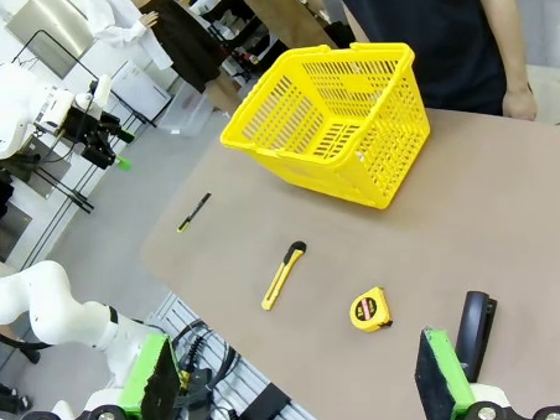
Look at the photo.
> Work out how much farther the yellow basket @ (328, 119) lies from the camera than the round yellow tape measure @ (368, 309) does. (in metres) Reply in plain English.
It's 0.330 meters farther away.
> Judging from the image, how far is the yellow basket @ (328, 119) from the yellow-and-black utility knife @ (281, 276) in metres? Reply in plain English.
It's about 0.383 meters.
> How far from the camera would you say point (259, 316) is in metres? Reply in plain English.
Maybe 0.828 meters.
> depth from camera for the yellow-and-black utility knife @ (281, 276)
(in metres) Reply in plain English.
Around 0.835 meters.
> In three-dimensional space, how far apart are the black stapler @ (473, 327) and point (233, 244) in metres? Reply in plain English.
That's roughly 0.593 meters.
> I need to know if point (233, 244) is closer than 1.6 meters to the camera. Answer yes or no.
Yes.
